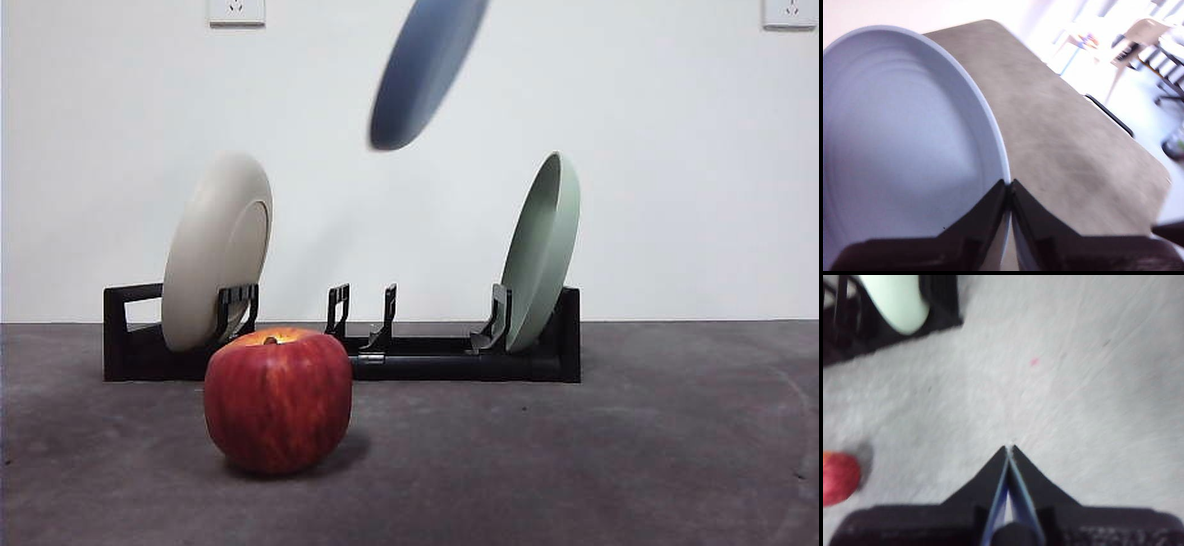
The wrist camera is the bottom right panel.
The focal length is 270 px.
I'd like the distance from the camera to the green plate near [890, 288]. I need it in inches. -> Around 11.2 in.
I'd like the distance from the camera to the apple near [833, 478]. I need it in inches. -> Around 14.0 in.
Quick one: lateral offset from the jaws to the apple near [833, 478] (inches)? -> Left: 9.0 in.
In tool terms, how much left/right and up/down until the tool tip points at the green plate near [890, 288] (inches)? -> Left: 4.8 in, up: 3.0 in.
